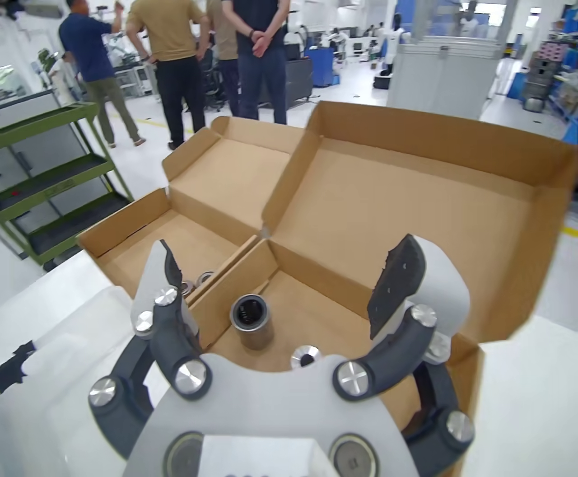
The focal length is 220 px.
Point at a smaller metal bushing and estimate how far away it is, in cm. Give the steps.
Location: (249, 312)
Opposite edges: (237, 330), (270, 313)
Apparent size = sqrt((270 - 237)^2 + (330 - 313)^2) = 37 px
Physical size ≈ 4.4 cm
Depth = focal length * physical size / apparent size = 220 * 4.4 / 37 = 26.2 cm
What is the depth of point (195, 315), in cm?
29.0
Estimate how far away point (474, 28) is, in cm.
175.2
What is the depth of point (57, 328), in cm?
24.8
